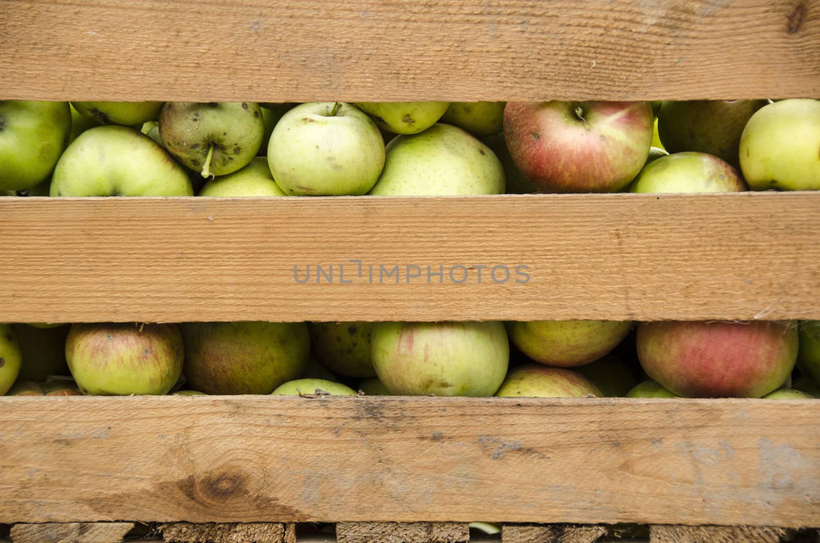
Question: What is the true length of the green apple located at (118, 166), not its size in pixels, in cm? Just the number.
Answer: 6.9

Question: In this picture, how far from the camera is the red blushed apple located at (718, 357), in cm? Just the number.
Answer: 45.7

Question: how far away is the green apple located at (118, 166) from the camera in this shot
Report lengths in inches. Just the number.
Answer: 18.8

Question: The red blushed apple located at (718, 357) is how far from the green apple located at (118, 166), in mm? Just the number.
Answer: 328

